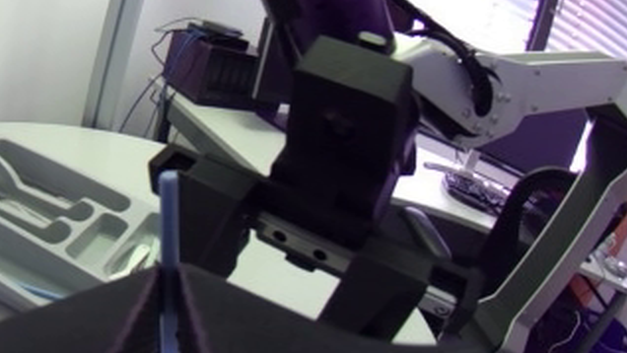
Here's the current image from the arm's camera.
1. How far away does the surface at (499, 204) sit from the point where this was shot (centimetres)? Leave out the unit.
161.5
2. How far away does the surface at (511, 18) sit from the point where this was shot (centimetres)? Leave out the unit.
233.8
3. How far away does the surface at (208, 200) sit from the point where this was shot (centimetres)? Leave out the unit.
18.9
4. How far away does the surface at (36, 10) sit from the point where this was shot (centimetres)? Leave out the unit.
84.0
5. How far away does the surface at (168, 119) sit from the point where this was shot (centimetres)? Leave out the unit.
146.6
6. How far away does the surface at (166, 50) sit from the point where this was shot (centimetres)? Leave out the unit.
152.8
